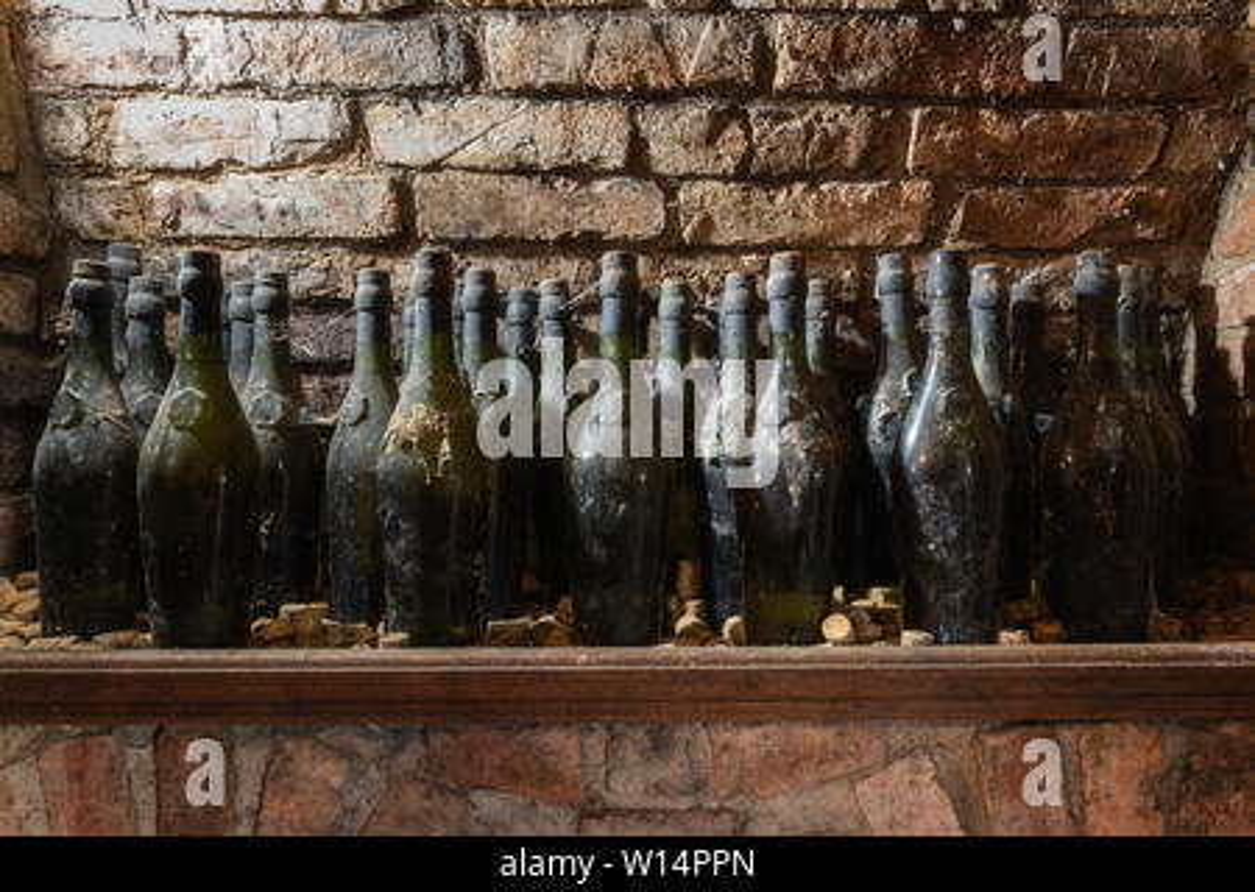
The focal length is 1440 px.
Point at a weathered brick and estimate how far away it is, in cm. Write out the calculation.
Location: (327, 54)
Edges: (188, 51), (469, 54)
Span in the image = √((469 − 188)² + (54 − 51)²) = 281 px
True span ≈ 25.8 cm
Depth = focal length × true span / span in the image = 1440 × 25.8 / 281 = 132.2 cm
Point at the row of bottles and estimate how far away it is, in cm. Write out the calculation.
Location: (612, 517)
Edges: (34, 475), (1181, 458)
Span in the image = √((1181 − 34)² + (475 − 458)²) = 1147 px
True span ≈ 86.1 cm
Depth = focal length × true span / span in the image = 1440 × 86.1 / 1147 = 108.1 cm
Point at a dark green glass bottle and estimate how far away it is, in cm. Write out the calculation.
Location: (199, 483)
Edges: (199, 252), (199, 645)
Span in the image = 645 − 252 = 393 px
True span ≈ 28.3 cm
Depth = focal length × true span / span in the image = 1440 × 28.3 / 393 = 103.7 cm
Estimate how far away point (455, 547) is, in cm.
104.9
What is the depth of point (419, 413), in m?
1.08
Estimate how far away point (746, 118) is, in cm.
133.4
